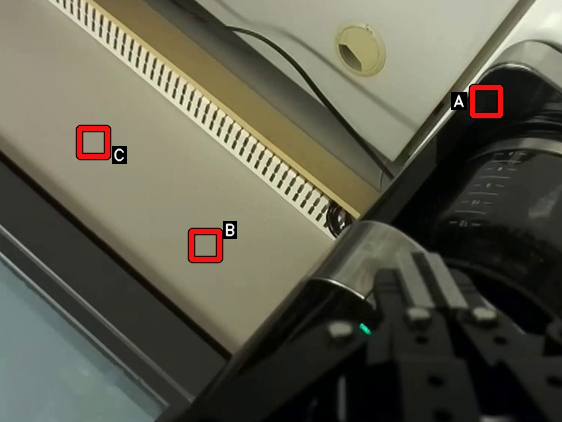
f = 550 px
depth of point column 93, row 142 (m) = 0.687
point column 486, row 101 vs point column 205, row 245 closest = point column 486, row 101
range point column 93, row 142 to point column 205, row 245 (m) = 0.189
